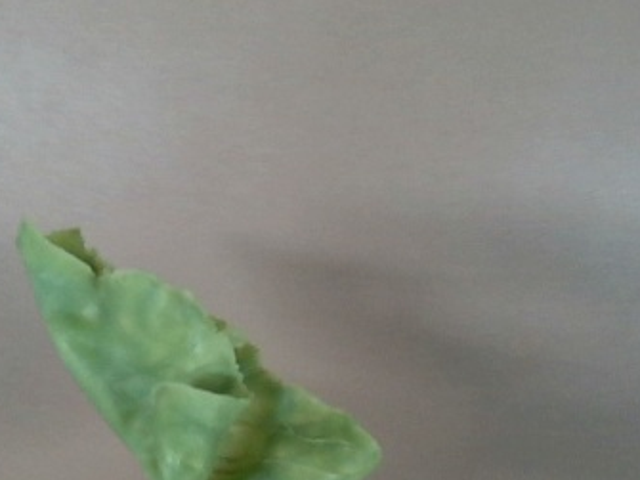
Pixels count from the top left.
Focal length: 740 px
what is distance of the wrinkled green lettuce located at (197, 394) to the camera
15.1 centimetres
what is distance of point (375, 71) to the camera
34.0 centimetres
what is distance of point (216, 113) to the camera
33.7 centimetres
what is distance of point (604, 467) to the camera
36.4 centimetres
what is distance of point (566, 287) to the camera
35.5 centimetres
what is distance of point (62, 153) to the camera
33.3 centimetres
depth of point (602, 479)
36.5 centimetres
